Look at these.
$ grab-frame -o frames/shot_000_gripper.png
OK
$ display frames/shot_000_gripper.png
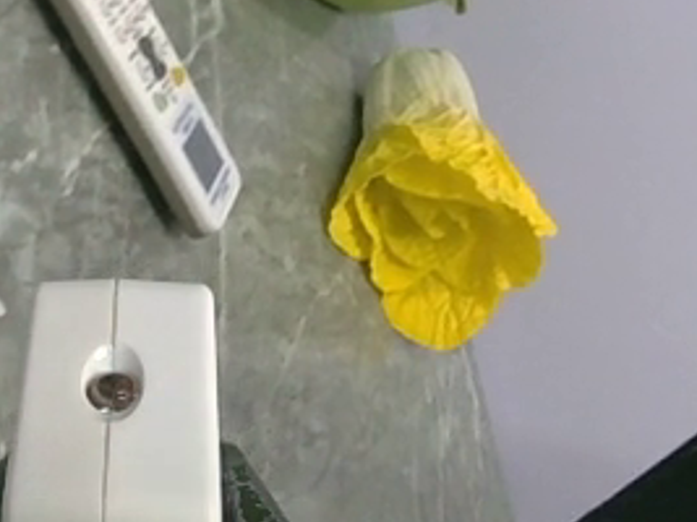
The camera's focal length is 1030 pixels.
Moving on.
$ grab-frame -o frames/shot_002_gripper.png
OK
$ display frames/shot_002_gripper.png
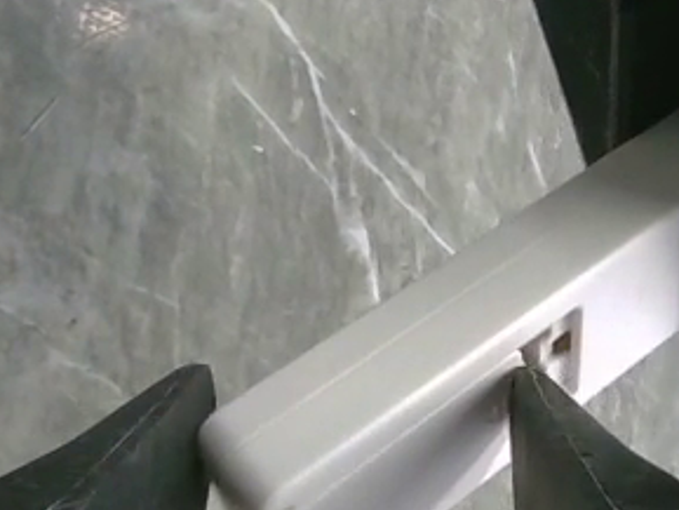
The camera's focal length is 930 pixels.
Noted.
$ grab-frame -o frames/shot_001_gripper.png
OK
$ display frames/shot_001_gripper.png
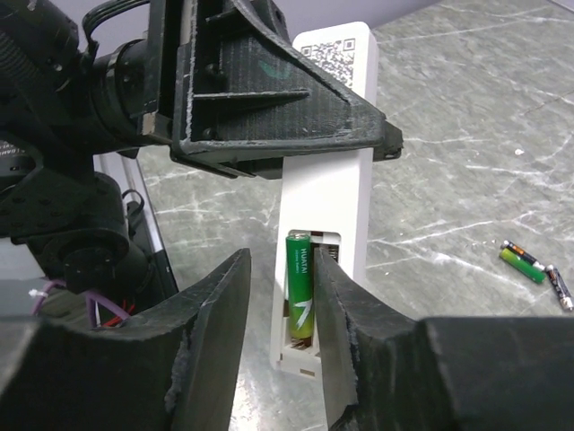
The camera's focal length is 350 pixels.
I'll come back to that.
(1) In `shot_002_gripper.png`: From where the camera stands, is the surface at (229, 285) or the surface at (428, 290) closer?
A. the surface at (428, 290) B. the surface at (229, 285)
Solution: A
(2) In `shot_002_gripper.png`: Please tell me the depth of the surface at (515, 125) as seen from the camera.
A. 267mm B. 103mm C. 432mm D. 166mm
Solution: C
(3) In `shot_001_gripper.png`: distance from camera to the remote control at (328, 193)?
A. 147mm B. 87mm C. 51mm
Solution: A
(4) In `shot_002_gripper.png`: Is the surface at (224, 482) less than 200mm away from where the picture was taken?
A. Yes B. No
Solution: A
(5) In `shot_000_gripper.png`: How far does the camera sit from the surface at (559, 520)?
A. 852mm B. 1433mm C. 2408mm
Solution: A
